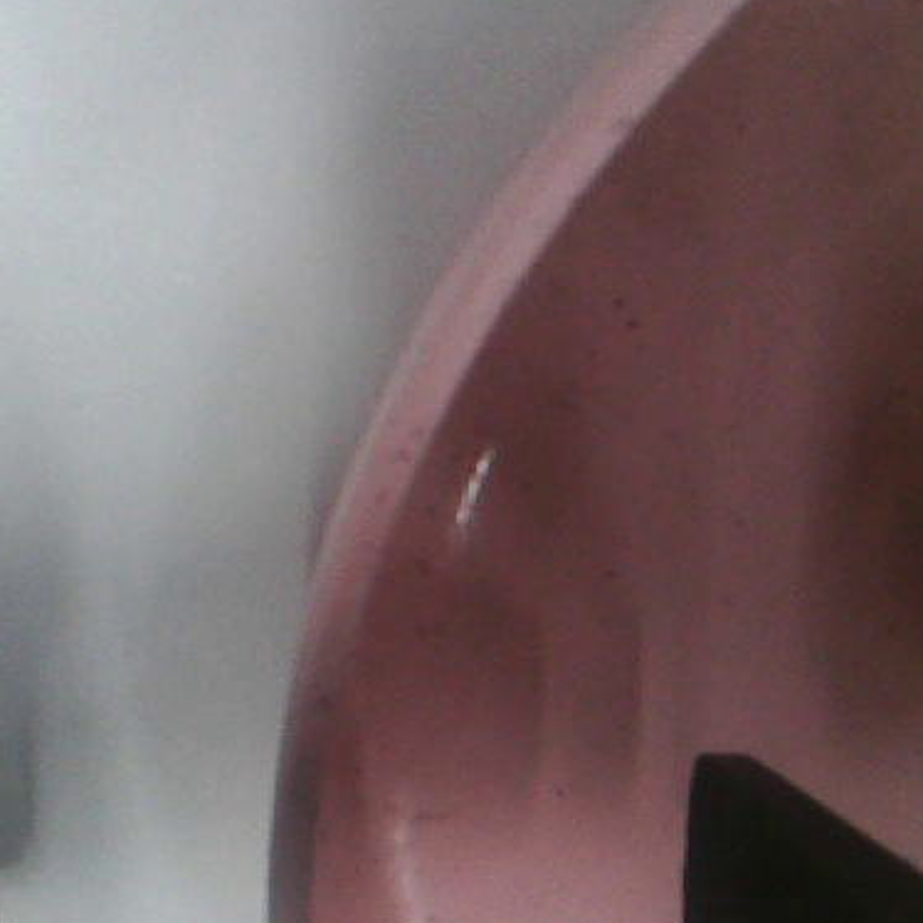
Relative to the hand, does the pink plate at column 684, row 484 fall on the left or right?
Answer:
Right.
